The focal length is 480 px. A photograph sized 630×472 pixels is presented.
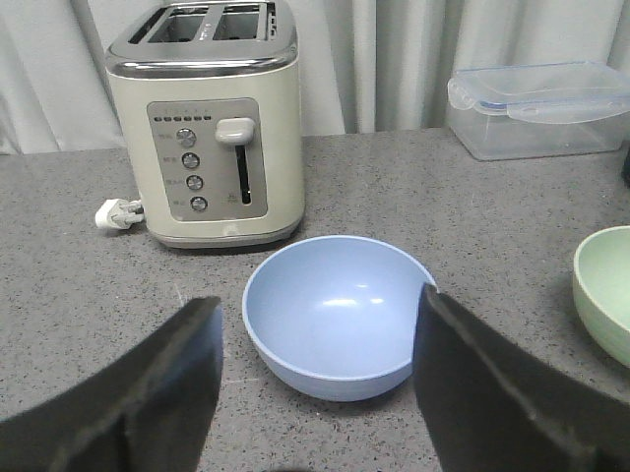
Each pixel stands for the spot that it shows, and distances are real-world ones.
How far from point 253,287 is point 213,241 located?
0.109m

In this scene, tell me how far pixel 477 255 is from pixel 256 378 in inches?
9.06

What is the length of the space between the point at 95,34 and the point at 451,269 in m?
0.486

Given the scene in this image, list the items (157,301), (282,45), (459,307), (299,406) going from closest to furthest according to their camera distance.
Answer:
(459,307) → (299,406) → (282,45) → (157,301)

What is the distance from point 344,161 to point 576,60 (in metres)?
0.343

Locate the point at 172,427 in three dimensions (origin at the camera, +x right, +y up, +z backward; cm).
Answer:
(-2.5, -3.7, -8.5)

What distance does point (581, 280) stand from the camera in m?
0.333

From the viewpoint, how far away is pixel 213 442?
302 millimetres

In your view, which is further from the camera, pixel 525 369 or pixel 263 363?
pixel 263 363

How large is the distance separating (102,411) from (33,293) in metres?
0.409

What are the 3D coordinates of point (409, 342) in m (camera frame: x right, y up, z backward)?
(0.067, -0.093, -0.348)

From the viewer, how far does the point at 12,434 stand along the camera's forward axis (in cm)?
6.4

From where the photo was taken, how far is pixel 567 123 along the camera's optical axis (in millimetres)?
554

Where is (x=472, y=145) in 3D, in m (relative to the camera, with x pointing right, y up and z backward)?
(0.192, 0.085, -0.595)

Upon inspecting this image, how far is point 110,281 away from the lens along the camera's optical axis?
426mm

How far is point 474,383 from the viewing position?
85 mm

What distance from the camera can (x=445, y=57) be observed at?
65.4 centimetres

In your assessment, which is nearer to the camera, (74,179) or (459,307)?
(459,307)

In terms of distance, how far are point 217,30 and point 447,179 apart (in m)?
0.296

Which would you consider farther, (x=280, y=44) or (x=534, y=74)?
(x=534, y=74)

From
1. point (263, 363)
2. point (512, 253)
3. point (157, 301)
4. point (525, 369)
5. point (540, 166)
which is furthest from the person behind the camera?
point (540, 166)

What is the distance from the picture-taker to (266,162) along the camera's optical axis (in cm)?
39.8

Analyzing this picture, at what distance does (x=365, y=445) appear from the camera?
298 mm
